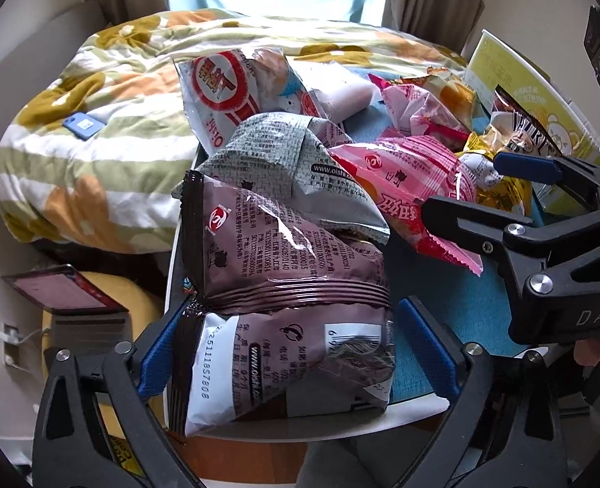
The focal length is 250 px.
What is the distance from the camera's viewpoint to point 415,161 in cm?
13.9

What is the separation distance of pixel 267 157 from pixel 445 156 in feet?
0.39

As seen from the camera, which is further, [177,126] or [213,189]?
[177,126]

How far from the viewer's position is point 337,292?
0.10 meters

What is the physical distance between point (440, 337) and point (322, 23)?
1.22 metres

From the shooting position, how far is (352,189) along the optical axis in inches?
4.81

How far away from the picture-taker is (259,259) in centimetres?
10.2

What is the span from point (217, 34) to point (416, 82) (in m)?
0.85

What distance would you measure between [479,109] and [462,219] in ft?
0.93

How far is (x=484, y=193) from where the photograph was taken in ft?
0.56

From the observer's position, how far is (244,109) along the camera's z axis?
0.500 feet

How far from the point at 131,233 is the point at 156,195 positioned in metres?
0.11

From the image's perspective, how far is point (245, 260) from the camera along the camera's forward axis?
10.2 cm

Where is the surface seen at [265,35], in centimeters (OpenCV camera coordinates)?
(-12.9, -75.5, 66.4)

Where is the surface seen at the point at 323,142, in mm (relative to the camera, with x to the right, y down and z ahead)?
(14, -60, 137)

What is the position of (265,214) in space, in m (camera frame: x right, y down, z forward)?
(-0.015, -0.013, 0.109)

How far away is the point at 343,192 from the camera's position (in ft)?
0.40

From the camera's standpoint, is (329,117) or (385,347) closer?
(385,347)

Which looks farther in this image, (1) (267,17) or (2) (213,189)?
(1) (267,17)

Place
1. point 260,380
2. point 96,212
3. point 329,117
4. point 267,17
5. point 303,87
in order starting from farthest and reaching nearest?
point 267,17 > point 96,212 > point 329,117 > point 303,87 > point 260,380

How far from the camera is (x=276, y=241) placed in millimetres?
105

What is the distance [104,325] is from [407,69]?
46.98 inches

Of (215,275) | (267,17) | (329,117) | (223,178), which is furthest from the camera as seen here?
(267,17)
